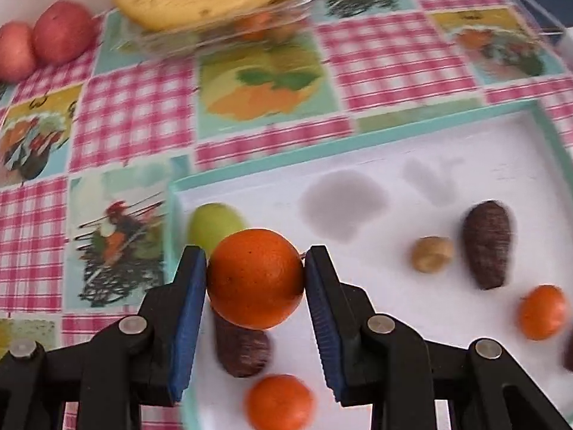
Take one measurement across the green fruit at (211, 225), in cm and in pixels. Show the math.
Real size ≈ 3.6 cm
Edges: (188, 244), (234, 209)
Apparent size = √((234 - 188)² + (244 - 209)²) = 58 px
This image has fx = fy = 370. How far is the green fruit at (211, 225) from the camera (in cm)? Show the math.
Distance = focal length · real size / apparent size = 370 · 3.6 / 58 = 23.0 cm
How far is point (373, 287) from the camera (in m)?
0.21
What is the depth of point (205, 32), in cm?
29.2
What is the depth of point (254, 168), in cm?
24.4
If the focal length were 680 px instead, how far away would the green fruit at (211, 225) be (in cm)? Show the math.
Distance = focal length · real size / apparent size = 680 · 3.6 / 58 = 42.2 cm
